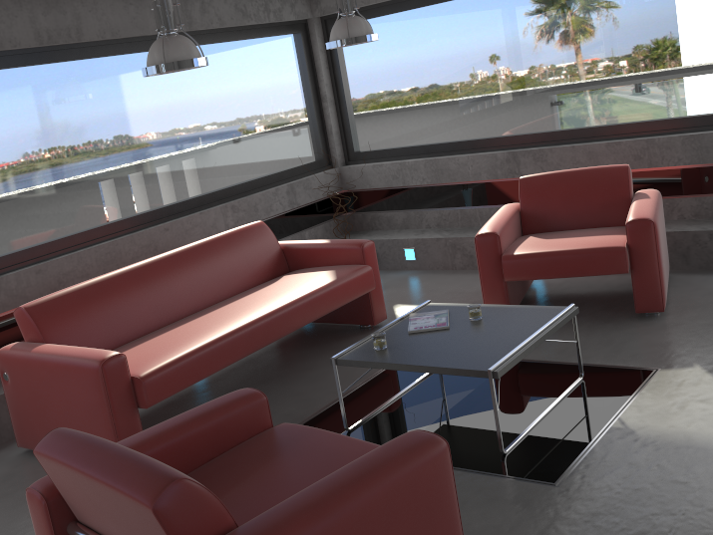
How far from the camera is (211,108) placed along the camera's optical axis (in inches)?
301

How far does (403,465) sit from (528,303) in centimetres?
394

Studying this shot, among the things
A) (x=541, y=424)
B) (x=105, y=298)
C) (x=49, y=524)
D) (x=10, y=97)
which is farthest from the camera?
(x=10, y=97)

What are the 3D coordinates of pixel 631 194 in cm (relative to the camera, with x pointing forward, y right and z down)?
(648, 197, -53)

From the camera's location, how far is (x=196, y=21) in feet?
24.0

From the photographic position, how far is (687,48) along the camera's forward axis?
6.91 metres

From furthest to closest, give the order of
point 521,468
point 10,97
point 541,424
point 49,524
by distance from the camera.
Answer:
point 10,97, point 541,424, point 521,468, point 49,524

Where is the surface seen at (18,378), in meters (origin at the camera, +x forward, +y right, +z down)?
(5.05, -1.96, 0.64)

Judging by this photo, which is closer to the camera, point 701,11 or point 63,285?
point 63,285

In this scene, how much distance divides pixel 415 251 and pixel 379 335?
340 cm

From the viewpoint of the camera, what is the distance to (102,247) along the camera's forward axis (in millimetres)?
6527

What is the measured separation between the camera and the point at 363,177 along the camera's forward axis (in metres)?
8.75

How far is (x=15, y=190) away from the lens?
20.0 ft

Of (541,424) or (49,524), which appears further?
(541,424)

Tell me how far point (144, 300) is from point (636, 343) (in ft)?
10.2

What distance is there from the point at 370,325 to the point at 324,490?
3878mm

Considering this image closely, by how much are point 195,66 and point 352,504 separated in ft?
9.93

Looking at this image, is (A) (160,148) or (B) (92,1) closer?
(B) (92,1)

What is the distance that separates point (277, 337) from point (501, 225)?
1.80 meters

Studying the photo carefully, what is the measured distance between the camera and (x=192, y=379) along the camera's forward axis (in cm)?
498

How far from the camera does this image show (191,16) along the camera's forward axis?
7261 mm

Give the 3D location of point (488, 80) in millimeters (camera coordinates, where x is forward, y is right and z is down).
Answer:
(7913, 1170, -1672)

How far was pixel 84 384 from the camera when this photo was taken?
15.3ft
